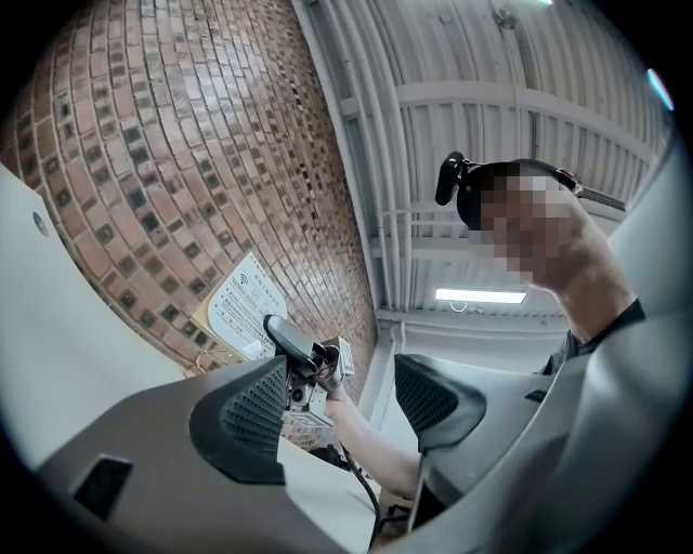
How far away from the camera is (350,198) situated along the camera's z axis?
148.1cm

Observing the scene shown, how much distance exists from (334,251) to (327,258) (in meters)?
0.11

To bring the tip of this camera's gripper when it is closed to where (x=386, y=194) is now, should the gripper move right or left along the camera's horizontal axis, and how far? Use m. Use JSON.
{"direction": "right", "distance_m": 0.408}

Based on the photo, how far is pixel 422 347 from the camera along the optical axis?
266.9cm

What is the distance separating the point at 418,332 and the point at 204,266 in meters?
3.28

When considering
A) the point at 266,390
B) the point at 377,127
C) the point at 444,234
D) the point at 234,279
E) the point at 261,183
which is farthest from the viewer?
the point at 444,234

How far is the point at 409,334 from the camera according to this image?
290.3 centimetres

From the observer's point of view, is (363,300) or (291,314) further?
(363,300)

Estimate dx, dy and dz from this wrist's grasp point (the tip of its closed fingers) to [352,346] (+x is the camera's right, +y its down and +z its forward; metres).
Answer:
(0.085, 0.802, 1.715)

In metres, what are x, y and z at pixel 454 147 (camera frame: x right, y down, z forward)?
(1.151, -1.332, 1.265)

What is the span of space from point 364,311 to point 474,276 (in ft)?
5.96

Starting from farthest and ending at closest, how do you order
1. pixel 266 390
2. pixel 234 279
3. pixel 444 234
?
pixel 444 234, pixel 234 279, pixel 266 390

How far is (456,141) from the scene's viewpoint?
121.2cm

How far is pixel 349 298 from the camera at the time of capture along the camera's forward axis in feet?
5.28

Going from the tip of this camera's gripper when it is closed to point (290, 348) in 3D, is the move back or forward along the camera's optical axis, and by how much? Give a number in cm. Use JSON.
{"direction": "forward", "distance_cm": 9.3}

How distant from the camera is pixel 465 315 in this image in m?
2.46

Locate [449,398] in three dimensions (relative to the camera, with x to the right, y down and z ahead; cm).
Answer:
(4.1, 4.9, 4.8)

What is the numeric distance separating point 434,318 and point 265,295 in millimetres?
2944

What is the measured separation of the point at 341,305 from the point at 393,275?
104.7 centimetres

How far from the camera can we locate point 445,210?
5.053 feet

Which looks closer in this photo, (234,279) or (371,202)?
(234,279)

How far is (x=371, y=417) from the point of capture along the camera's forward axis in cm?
193.6

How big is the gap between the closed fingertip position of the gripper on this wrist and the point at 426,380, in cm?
5.6

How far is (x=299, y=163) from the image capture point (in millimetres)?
810

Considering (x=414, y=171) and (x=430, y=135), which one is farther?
(x=414, y=171)

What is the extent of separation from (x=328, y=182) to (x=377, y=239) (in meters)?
1.37

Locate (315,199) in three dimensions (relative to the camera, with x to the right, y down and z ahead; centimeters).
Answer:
(-18.6, -48.2, 99.2)
